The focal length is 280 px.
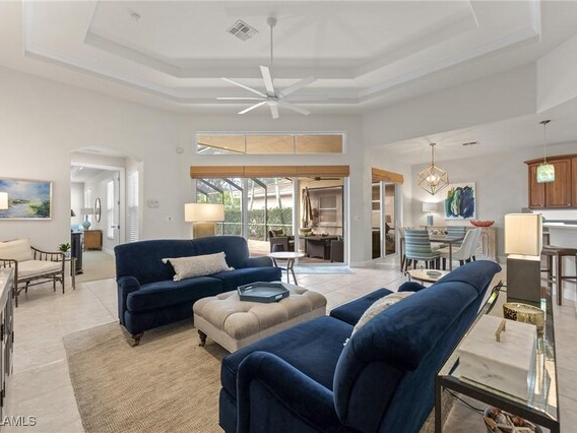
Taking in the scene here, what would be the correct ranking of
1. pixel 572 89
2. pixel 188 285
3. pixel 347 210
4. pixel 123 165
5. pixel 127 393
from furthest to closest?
pixel 123 165 > pixel 347 210 > pixel 572 89 > pixel 188 285 > pixel 127 393

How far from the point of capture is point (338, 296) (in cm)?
419

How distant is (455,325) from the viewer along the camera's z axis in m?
1.28

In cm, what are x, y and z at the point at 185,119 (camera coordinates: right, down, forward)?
(-232, -219, 624)

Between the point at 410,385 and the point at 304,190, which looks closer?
the point at 410,385

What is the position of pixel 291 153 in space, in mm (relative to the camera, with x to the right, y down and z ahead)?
(62, -1429, 6316)

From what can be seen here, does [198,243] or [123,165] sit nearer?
[198,243]

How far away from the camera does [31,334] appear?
9.41 feet

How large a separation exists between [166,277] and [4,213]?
10.7 ft

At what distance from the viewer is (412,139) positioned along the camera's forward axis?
5.73 meters

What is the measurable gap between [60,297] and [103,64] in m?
3.75

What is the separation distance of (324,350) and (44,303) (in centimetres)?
428

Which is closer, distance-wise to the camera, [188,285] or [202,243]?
[188,285]

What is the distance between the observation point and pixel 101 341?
2722mm

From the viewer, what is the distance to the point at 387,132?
597 cm

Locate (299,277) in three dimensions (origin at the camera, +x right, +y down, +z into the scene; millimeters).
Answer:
(214, 1217, 5471)

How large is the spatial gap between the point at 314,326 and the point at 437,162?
7.84 meters

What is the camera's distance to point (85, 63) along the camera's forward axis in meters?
4.49

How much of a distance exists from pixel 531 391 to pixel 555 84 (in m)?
4.83

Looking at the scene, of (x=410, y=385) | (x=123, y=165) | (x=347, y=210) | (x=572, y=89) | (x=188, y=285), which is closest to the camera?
(x=410, y=385)

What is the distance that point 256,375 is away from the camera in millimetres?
1220

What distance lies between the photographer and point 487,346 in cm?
112

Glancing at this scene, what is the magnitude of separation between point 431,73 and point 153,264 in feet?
17.0
